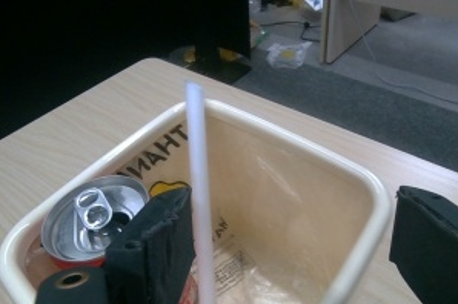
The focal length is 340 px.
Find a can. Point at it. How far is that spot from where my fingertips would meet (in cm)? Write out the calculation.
Where the fingertips would meet: at (288, 203), depth: about 11.2 cm
Can: at (89, 217), depth: about 16.7 cm
Ahead = object depth - fingertip depth = 16.7 - 11.2 = 5.5 cm
Right of the fingertips: about -9.5 cm
Down from the fingertips: about 1.0 cm
Straight-line distance = sqrt(ahead^2 + right^2 + down^2) = sqrt(5.5^2 + (-9.5)^2 + 1.0^2) = 11.0 cm
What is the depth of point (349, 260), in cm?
14.8
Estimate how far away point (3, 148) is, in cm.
44.4
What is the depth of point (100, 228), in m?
0.164
